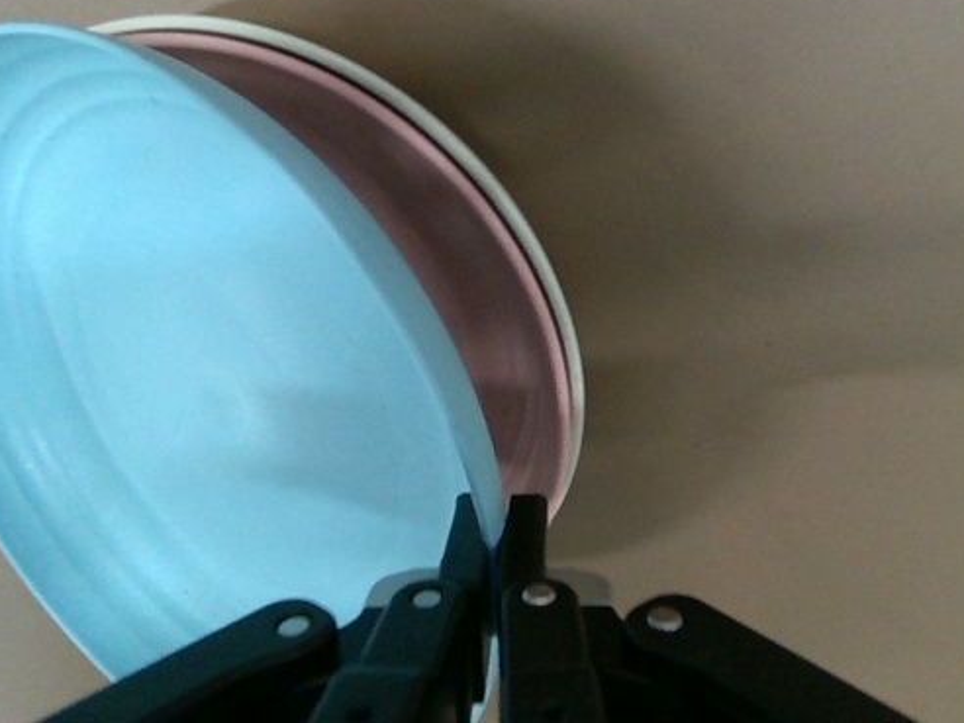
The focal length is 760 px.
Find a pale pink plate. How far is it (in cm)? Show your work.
Pixel: (479, 304)
Opposite edges: (218, 18), (583, 428)
Size in pixels = sqrt((583 - 218)^2 + (428 - 18)^2) = 549 px
Actual size: about 13.3 cm
Distance from the camera = focal length * actual size / size in pixels = 760 * 13.3 / 549 = 18.4 cm
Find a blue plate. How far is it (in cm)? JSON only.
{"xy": [177, 351], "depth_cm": 18.7}
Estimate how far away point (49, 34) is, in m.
0.139
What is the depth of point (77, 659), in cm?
31.8
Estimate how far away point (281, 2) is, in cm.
19.5
